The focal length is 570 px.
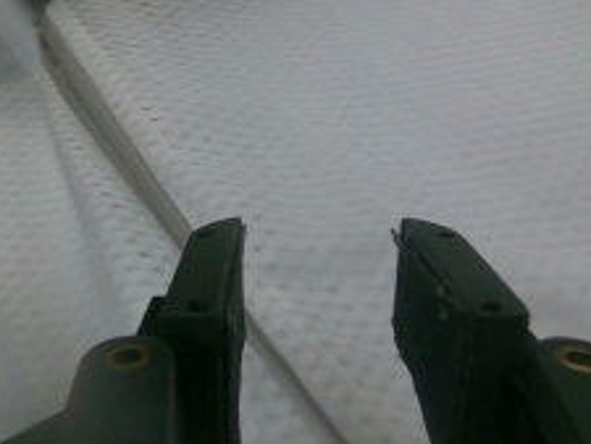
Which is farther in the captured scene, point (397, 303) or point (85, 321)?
point (85, 321)

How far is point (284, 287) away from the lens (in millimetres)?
192

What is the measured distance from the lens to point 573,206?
19.9 centimetres

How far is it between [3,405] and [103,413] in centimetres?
14.4

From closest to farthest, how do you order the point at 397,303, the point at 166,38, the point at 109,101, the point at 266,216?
the point at 397,303, the point at 266,216, the point at 109,101, the point at 166,38

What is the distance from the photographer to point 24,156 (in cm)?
24.2

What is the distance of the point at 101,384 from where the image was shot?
0.064 meters

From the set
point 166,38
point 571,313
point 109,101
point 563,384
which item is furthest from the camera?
point 166,38

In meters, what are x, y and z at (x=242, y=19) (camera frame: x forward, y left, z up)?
(0.280, 0.026, 0.099)

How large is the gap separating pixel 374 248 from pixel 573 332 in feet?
0.217

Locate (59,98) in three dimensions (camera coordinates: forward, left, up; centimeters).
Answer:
(26.1, 11.0, 5.7)

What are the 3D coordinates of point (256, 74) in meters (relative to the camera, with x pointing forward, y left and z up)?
(0.256, 0.018, 0.066)

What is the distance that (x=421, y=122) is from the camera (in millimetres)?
229

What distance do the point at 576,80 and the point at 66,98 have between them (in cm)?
22.0

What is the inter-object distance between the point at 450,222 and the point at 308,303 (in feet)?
0.190

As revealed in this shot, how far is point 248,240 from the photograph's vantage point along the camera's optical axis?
0.665 feet

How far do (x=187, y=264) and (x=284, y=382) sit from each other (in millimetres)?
93

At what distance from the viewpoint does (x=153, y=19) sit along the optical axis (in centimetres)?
27.8

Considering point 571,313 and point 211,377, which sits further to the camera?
point 571,313

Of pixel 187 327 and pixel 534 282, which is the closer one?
pixel 187 327

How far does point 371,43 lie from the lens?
0.850 ft

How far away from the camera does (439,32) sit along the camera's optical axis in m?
0.258

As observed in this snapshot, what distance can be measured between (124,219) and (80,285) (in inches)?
1.17
